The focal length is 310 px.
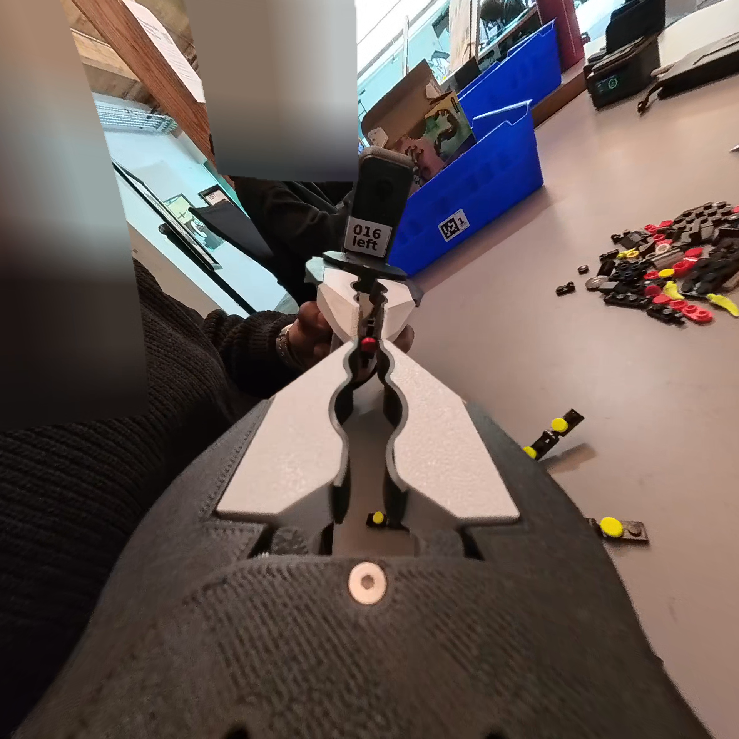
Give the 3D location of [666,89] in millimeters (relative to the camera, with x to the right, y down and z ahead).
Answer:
(376, -355, 392)

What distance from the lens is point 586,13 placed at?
3.017 metres

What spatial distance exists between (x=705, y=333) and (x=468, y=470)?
0.208 m

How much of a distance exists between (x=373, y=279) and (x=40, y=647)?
0.271 meters

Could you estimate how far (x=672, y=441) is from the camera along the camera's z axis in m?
0.156

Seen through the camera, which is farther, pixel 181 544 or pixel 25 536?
pixel 25 536

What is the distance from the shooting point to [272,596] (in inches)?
1.90

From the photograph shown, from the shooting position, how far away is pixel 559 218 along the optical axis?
360mm

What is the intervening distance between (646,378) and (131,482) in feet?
1.047

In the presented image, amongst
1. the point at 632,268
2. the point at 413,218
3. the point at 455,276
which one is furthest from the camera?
the point at 413,218

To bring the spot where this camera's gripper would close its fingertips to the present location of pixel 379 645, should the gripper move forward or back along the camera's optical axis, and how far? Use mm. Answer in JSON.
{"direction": "back", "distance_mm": 109}

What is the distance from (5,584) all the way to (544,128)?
89.5cm

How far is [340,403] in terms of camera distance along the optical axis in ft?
0.324

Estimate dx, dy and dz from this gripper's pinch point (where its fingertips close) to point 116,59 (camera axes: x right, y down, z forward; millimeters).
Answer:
(-3012, -3671, 3537)

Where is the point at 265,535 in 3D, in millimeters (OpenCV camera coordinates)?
(-20, 33, 61)

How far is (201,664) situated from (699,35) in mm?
849

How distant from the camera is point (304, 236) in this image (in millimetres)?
845

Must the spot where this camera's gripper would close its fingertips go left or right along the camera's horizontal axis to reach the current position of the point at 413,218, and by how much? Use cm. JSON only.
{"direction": "right", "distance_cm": 6.4}

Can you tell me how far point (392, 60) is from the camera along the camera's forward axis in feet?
14.797

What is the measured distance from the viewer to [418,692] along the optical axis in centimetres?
4.0

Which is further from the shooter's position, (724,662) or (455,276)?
(455,276)

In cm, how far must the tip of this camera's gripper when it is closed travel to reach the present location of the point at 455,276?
31.0

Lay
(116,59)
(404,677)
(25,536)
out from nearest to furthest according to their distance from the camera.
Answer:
(404,677)
(25,536)
(116,59)

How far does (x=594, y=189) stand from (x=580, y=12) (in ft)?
14.631

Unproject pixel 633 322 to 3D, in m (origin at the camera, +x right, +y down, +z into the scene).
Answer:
(0.182, -0.033, 0.214)

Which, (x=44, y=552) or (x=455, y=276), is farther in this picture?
(x=455, y=276)

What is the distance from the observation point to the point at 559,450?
18.6 centimetres
